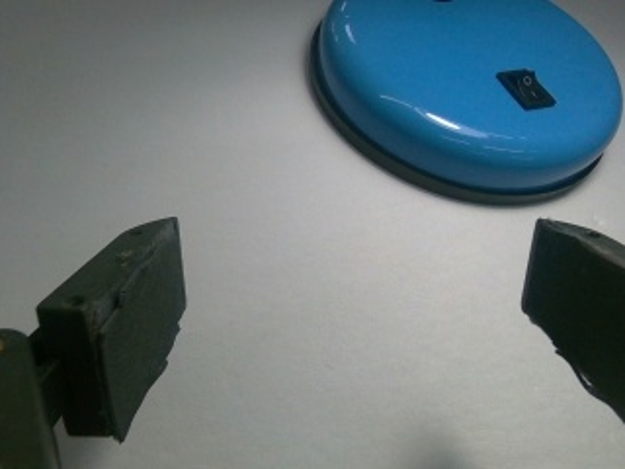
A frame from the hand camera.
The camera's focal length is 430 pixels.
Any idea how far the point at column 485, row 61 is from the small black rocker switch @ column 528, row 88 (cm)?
2.1
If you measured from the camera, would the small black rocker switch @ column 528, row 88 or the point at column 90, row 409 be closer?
point at column 90, row 409
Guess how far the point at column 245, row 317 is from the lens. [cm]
12.9
